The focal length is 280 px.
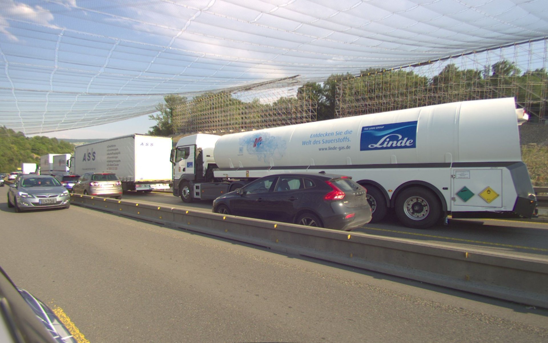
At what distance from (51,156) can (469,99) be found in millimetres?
46393

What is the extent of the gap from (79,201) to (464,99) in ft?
51.6

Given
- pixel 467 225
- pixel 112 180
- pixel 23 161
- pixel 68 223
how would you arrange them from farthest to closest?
pixel 23 161, pixel 112 180, pixel 68 223, pixel 467 225

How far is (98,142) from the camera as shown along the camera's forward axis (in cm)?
2295

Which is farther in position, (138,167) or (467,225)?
(138,167)

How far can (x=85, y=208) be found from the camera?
12.4 m

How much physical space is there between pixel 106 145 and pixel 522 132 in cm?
2374

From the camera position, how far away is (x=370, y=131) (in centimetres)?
811

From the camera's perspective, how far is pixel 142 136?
60.7ft

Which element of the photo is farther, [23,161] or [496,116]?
[23,161]

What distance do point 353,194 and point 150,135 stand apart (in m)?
16.8

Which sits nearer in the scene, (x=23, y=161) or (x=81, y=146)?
(x=81, y=146)

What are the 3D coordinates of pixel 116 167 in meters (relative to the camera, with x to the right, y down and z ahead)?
(-10.82, -0.24, 20.16)

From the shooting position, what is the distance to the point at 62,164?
1287 inches

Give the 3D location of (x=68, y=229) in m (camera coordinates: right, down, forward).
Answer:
(-5.44, 1.54, 7.69)

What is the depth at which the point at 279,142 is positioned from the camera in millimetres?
10296

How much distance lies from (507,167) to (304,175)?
435 centimetres

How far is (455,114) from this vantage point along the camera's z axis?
6919 mm

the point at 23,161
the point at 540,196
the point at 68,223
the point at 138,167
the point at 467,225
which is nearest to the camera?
the point at 540,196

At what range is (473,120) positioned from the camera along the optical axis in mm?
6609

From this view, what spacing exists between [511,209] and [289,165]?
19.6 feet

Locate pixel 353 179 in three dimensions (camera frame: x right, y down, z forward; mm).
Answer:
(1523, 153, 5188)

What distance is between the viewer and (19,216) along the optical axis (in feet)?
33.1
